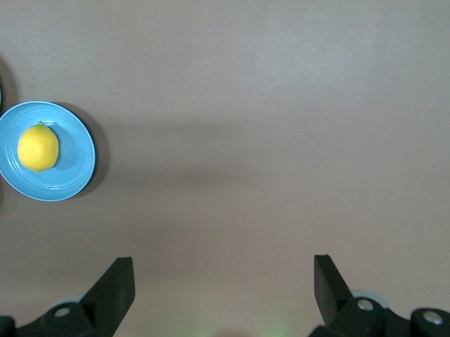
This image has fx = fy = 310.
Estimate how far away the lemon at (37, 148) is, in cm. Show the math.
Actual size ≈ 7.4 cm
Edges: (23, 133), (53, 164)
Size in the image = √((53 - 23)² + (164 - 133)²) = 43 px
Depth = focal length · actual size / size in the image = 310 · 7.4 / 43 = 53.3 cm
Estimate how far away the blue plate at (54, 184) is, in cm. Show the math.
Actual size ≈ 19.7 cm
Edges: (5, 112), (81, 189)
Size in the image = √((81 - 5)² + (189 - 112)²) = 108 px
Depth = focal length · actual size / size in the image = 310 · 19.7 / 108 = 56.5 cm
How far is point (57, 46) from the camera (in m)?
0.569
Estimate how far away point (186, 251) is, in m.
0.655
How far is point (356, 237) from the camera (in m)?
0.642
